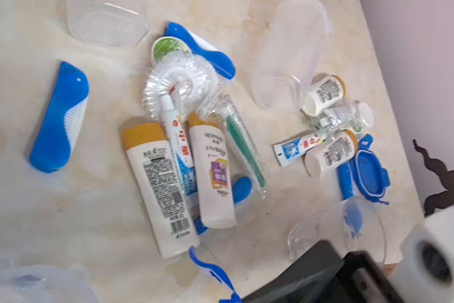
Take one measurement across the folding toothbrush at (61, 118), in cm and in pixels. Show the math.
True size: about 9.7 cm
Opposite edges: (43, 172), (79, 69)
Size in pixels = sqrt((79 - 43)^2 + (172 - 69)^2) = 109 px
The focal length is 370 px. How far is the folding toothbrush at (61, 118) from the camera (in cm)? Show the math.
Distance from the camera = focal length * true size / size in pixels = 370 * 9.7 / 109 = 32.9 cm
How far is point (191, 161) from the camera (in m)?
0.378
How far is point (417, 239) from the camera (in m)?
0.181
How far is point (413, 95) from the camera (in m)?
0.800
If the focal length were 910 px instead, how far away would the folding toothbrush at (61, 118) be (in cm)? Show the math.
Distance from the camera = focal length * true size / size in pixels = 910 * 9.7 / 109 = 81.0 cm
